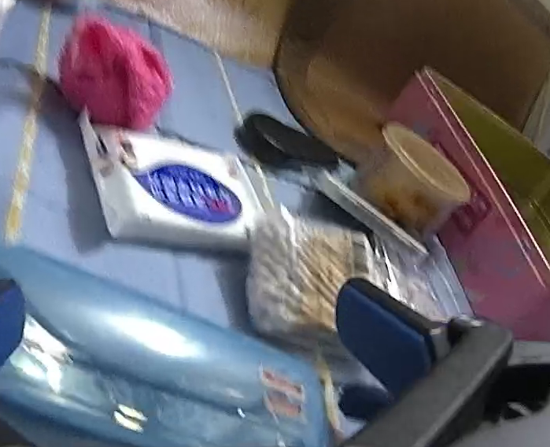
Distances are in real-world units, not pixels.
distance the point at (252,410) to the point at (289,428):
1.9 cm.
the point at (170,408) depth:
18.7 cm.
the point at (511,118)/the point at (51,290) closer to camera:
The point at (51,290).
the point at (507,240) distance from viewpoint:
42.4 cm.
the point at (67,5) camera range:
39.1 cm.
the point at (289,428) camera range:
21.0 cm.
